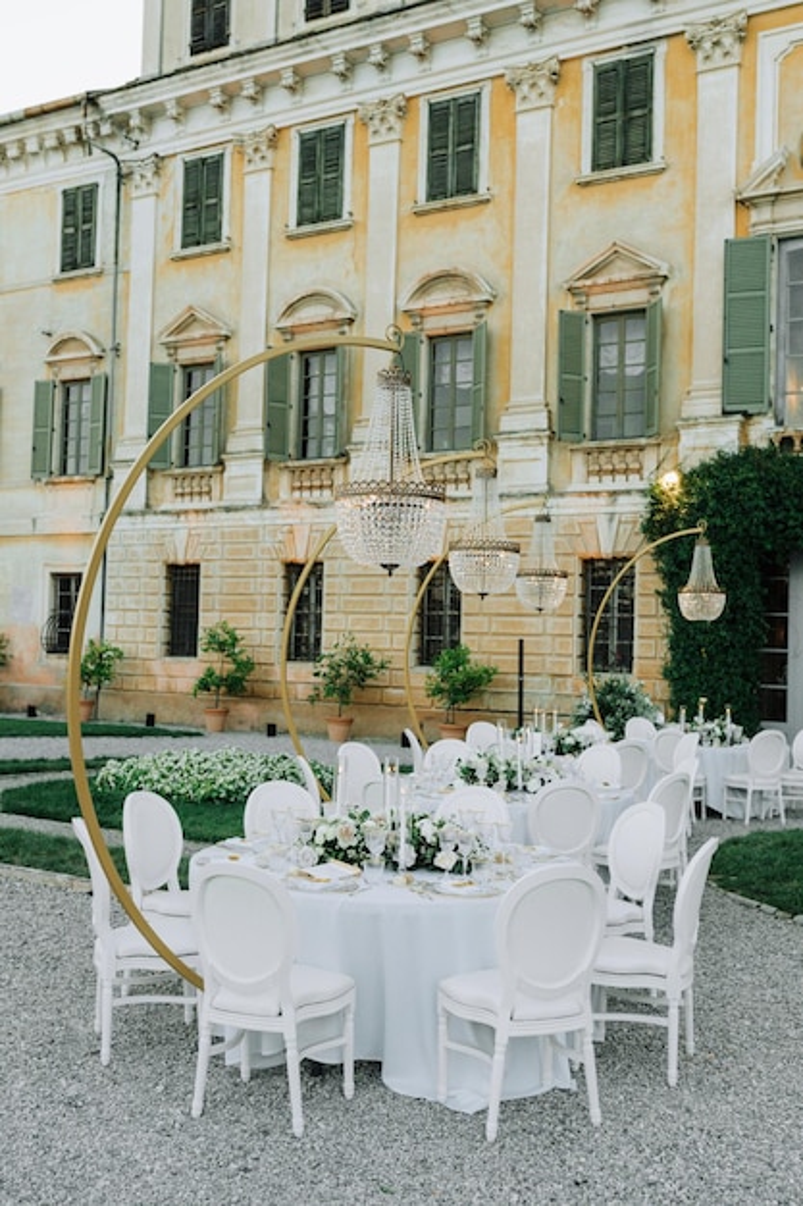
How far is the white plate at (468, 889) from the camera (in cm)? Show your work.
Edge pixels: (432, 887), (504, 890)
Actual span ≈ 30.9 cm
Apparent span = √((504 - 432)² + (890 - 887)²) = 72 px
Focal length ≈ 1200 px
Depth = focal length · actual span / apparent span = 1200 · 30.9 / 72 = 515.0 cm
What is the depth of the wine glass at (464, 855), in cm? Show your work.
Edge pixels: (465, 830), (465, 876)
Actual span ≈ 21.1 cm
Apparent span = 876 - 830 = 46 px
Depth = focal length · actual span / apparent span = 1200 · 21.1 / 46 = 550.4 cm
